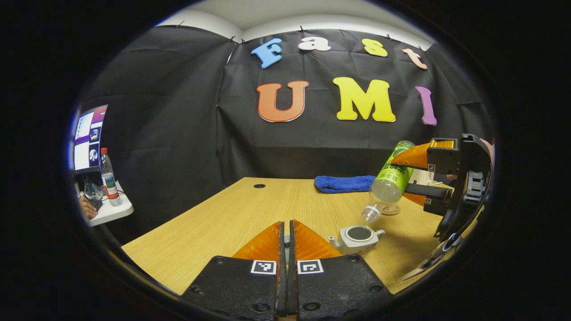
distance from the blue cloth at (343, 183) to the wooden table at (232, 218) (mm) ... 433
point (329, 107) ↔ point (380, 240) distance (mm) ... 667
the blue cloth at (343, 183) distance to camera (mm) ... 534
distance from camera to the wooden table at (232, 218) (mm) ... 316
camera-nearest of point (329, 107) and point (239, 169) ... point (329, 107)
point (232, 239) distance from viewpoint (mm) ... 231
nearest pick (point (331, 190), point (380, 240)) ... point (380, 240)
